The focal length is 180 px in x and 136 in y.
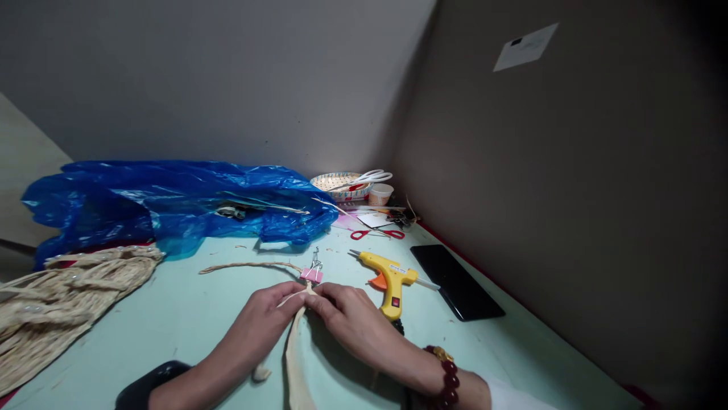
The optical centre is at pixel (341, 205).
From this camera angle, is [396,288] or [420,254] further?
[420,254]

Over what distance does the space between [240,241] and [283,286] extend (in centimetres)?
18.8

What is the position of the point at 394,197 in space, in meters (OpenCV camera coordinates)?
(0.163, -0.033, 0.550)

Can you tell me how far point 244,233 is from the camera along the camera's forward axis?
1.250 feet

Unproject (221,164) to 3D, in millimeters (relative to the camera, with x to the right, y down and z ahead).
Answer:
(-254, -113, 371)

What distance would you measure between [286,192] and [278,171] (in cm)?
6.8

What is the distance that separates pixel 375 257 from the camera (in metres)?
0.316

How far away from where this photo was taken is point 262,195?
443mm

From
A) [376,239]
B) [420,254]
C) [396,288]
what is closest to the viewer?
[396,288]

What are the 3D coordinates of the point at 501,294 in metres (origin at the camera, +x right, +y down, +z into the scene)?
(0.253, 0.188, 0.280)

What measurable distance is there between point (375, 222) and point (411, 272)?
0.597 ft

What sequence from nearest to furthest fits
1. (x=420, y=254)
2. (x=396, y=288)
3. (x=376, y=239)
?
1. (x=396, y=288)
2. (x=420, y=254)
3. (x=376, y=239)

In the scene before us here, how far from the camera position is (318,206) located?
407mm

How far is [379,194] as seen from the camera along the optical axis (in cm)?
48.3

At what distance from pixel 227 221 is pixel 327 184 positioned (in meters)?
0.288

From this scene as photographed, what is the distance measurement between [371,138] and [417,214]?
32.8 cm

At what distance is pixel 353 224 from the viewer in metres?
0.435

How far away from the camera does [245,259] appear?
0.319 metres

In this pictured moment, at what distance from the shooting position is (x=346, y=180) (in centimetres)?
55.8

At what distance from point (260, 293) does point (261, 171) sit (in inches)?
12.57

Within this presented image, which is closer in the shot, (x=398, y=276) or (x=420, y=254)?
(x=398, y=276)

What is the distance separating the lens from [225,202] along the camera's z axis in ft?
1.363
